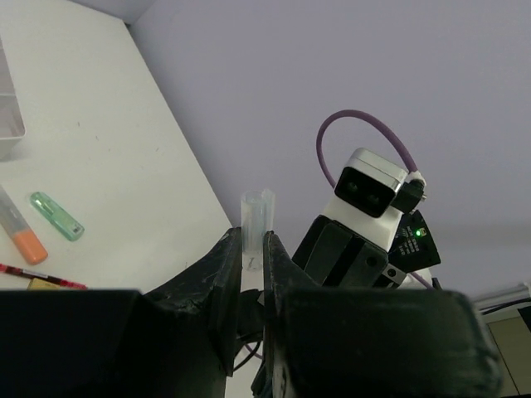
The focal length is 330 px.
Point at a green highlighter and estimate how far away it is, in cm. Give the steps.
Location: (54, 213)
Opposite edges: (33, 193), (79, 237)
Apparent span = sqrt((79 - 33)**2 + (237 - 193)**2) = 64 px
Real span ~ 8.5 cm
Distance from the camera = focal length * real span / apparent span = 330 * 8.5 / 64 = 43.8 cm
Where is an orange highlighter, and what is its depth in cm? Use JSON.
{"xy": [13, 223], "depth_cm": 40.9}
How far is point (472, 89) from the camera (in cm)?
62.7
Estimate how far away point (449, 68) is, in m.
0.633
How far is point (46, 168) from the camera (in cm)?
49.3
